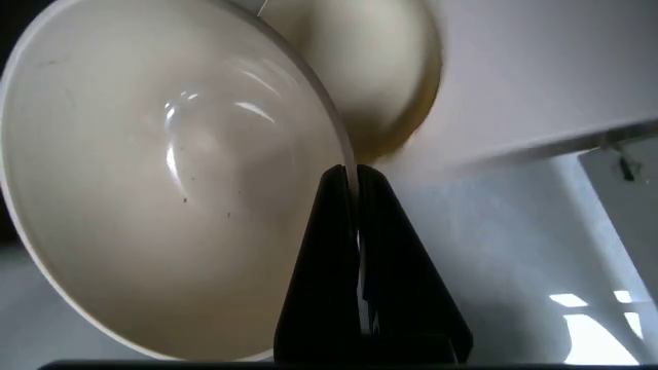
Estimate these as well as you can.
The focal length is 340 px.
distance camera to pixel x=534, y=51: 20.1 cm.
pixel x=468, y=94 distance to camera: 21.4 cm.
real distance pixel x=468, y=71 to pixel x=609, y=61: 7.5 cm.
